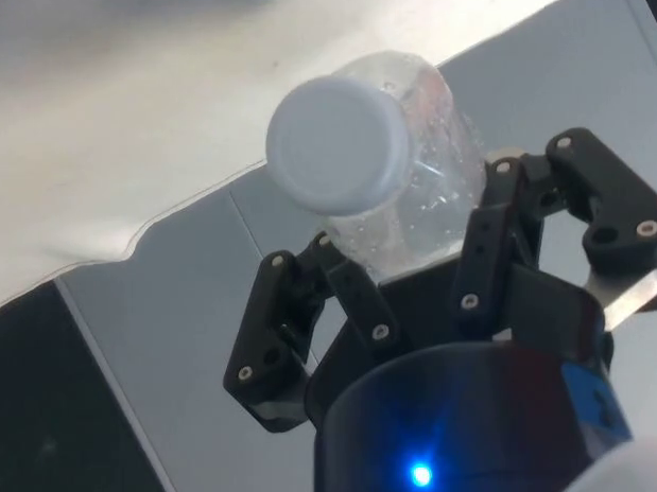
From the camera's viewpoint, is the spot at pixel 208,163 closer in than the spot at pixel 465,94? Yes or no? Yes
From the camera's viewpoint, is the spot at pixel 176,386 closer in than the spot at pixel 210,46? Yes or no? No
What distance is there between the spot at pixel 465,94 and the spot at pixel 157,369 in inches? Roughly 30.2in
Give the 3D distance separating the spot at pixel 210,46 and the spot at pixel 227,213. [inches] Roughly 37.4in
